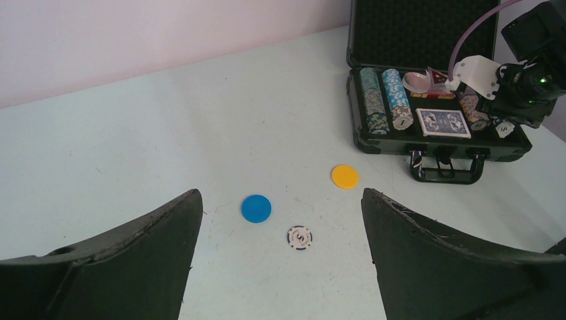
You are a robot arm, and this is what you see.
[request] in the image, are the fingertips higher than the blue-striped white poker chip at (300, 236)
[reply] Yes
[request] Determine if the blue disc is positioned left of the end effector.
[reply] Yes
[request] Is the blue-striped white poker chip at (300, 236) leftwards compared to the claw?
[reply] No
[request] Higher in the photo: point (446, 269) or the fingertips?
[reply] The fingertips
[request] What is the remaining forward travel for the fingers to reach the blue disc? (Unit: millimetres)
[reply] 169 millimeters
